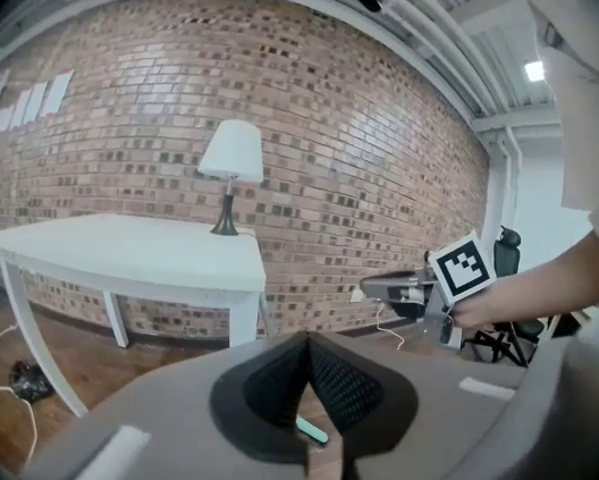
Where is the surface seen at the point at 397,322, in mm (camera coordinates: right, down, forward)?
(929, 783, 1382)

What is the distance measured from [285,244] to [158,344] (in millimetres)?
994

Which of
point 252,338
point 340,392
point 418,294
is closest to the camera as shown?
point 340,392

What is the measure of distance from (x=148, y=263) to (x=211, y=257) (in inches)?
4.56

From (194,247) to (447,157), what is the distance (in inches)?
79.54

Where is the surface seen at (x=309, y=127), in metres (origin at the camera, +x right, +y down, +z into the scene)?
(0.048, -0.606, 0.834)

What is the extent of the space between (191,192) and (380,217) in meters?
1.116

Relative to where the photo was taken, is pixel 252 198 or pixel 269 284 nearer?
pixel 252 198

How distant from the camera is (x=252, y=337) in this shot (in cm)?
30.1

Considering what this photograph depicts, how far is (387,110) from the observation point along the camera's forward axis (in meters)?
0.951

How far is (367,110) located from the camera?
0.909 m

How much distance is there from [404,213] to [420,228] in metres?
0.257

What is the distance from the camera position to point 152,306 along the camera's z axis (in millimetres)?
741

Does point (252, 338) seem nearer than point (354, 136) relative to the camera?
Yes

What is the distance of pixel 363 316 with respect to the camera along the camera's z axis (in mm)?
1210

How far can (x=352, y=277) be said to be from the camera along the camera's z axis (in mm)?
1098

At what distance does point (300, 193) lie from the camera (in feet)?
2.922

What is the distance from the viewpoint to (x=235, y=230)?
59.0 centimetres

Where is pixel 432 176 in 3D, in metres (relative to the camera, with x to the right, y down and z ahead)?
(1.125, -0.555, 1.190)

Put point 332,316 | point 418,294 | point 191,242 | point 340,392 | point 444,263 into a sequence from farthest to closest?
point 332,316
point 191,242
point 418,294
point 444,263
point 340,392

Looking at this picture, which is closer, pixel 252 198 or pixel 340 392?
pixel 340 392

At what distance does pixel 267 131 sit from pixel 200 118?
1.102 feet

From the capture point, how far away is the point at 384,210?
42.58 inches
